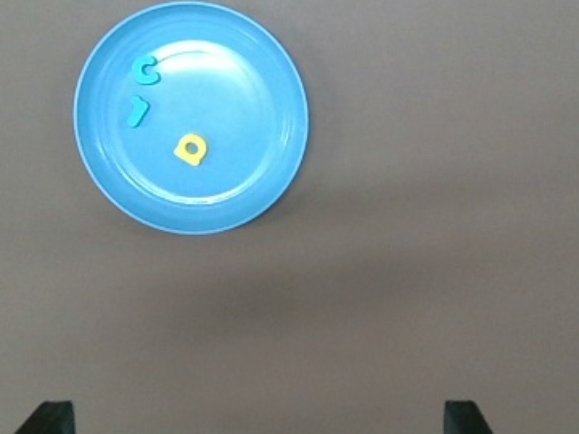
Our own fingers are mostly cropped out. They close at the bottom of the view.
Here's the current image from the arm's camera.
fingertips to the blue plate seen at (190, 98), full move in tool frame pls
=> Left by 87 mm, then up by 98 mm, then forward by 389 mm.
